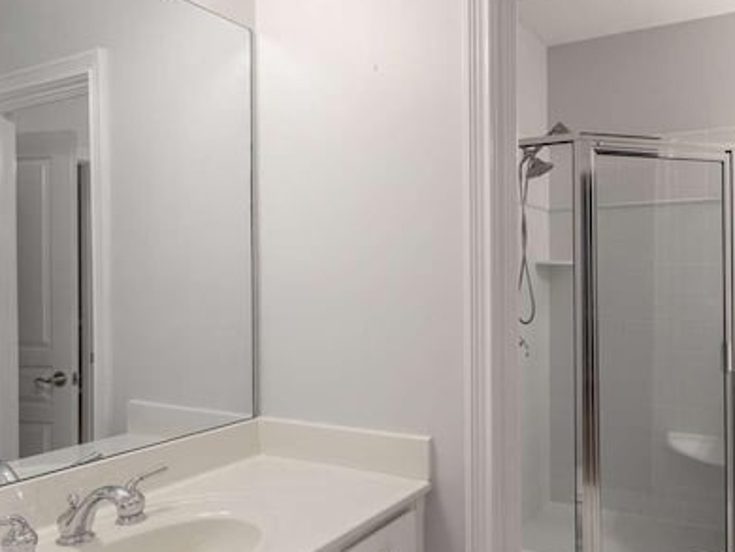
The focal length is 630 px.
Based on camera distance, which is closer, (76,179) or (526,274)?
(76,179)

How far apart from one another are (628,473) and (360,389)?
170cm

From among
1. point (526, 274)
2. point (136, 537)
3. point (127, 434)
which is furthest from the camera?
point (526, 274)

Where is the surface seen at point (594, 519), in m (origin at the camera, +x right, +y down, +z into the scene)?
(0.87, 0.93, 2.37)

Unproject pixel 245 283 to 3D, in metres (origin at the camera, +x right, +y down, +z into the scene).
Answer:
(-0.32, 0.02, 1.69)

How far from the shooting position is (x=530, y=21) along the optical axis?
310 cm

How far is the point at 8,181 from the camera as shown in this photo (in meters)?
1.23

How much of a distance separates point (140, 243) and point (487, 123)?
0.83m

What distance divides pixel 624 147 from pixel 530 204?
0.46m

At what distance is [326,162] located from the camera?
159 cm

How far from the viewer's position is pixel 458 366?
1.41 m

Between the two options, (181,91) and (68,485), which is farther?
(181,91)

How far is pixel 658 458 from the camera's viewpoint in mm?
2674

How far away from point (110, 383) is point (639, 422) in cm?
217

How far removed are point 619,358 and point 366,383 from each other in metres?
1.50

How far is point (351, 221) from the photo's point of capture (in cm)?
155

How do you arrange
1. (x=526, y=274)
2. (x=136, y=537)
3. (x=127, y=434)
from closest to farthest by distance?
(x=136, y=537)
(x=127, y=434)
(x=526, y=274)

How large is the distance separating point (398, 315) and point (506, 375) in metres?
0.28

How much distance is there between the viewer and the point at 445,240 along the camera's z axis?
1.42 meters

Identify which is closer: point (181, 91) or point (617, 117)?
point (181, 91)

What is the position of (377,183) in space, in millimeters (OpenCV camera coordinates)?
(27, -221, 1509)

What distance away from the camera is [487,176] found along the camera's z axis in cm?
136

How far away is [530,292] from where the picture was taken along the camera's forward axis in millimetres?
2746
